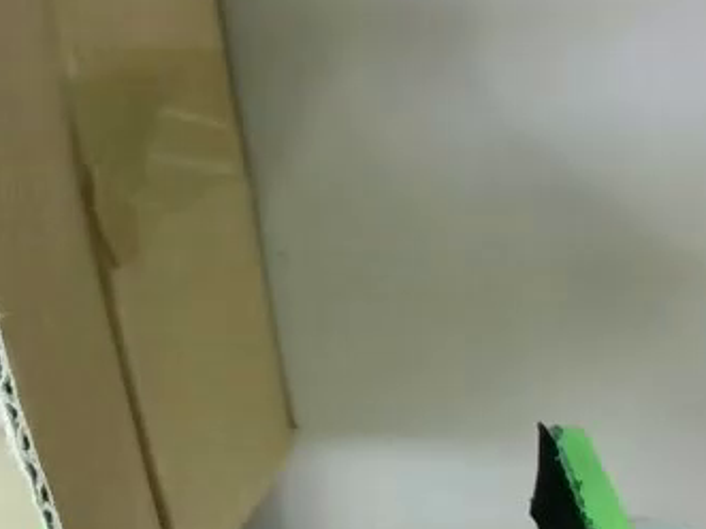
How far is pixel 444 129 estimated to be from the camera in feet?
0.864

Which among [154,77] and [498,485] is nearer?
[154,77]

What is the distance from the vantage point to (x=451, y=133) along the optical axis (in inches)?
10.36

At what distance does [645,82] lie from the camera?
0.797 ft

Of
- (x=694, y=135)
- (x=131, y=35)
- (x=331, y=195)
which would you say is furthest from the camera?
(x=331, y=195)

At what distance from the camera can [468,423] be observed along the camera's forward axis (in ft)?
0.937

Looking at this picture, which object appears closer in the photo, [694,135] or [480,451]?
[694,135]

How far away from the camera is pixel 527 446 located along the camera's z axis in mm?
281

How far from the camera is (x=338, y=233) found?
281mm

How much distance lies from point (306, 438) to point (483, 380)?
0.075 m

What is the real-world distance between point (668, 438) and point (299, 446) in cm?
14.3

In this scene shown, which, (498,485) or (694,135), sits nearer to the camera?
(694,135)

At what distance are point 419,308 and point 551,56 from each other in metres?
0.100

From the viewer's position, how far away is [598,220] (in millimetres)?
257

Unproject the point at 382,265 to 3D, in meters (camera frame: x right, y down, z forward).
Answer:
(0.011, 0.000, 0.280)

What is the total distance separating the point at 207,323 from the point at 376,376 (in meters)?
0.082

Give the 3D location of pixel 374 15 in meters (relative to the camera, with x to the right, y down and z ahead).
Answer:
(0.008, -0.086, 0.260)

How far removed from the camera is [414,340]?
0.928 feet

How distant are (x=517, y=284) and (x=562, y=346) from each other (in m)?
0.028

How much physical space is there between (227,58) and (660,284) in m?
0.173

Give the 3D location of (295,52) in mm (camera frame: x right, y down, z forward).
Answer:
(-20, -75, 270)

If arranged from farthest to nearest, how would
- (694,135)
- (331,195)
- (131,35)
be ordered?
1. (331,195)
2. (694,135)
3. (131,35)

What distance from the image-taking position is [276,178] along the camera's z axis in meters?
0.282
